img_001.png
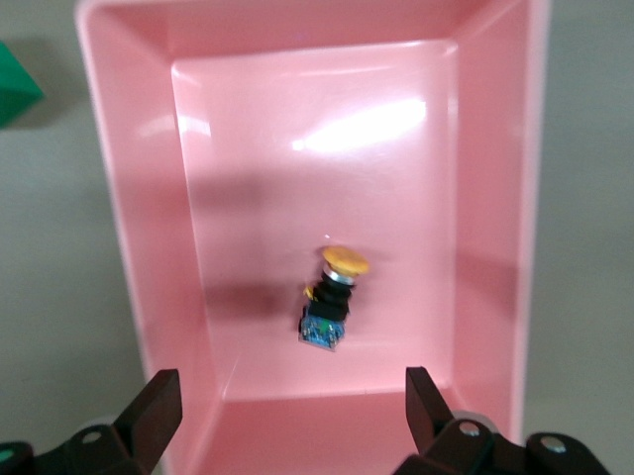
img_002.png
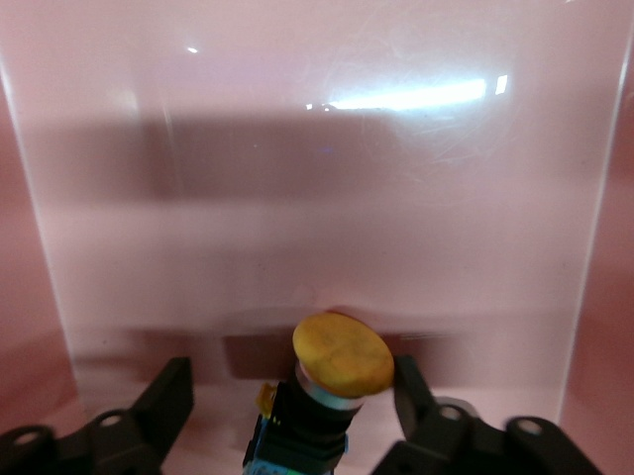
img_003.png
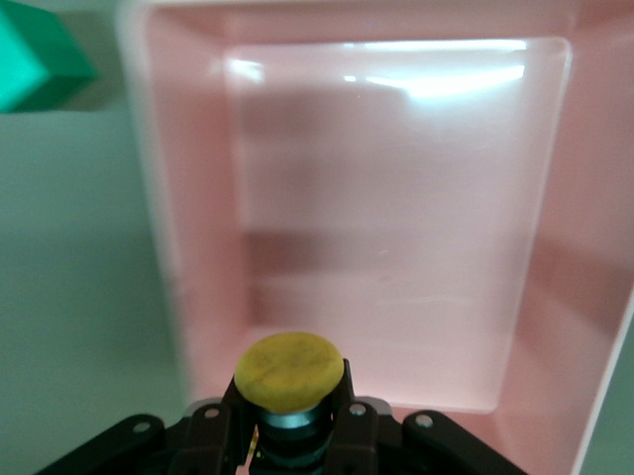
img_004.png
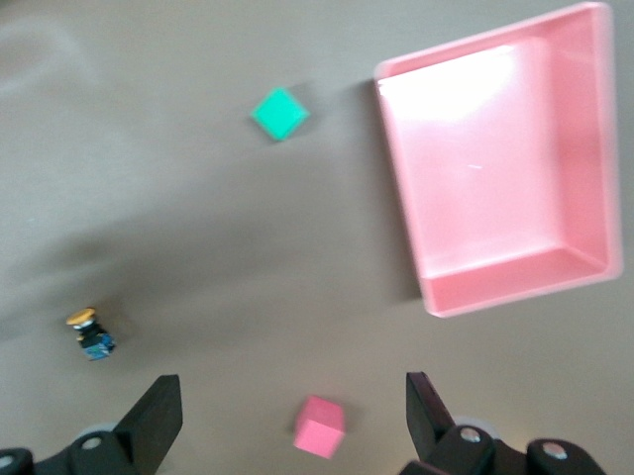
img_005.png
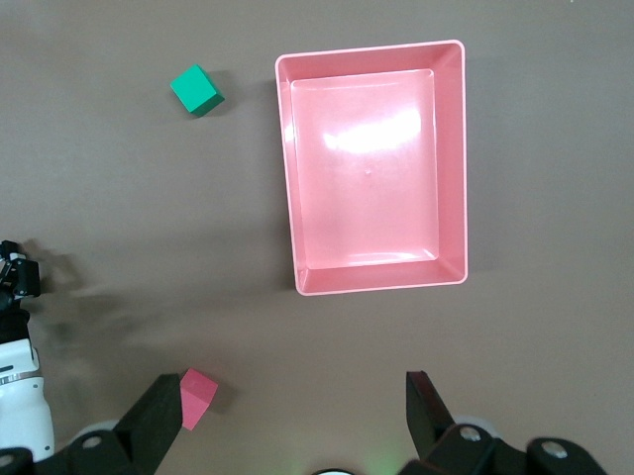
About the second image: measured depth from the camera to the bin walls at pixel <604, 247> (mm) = 130
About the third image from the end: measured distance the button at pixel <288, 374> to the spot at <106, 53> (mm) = 263
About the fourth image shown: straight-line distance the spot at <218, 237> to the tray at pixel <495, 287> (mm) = 404
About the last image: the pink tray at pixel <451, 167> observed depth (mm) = 548
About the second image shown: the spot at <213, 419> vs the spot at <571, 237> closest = spot at <571, 237>
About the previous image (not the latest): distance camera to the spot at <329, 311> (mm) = 611
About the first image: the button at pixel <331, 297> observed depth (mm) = 311
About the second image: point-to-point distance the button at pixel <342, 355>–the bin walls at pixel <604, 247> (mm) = 99
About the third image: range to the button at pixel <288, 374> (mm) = 130
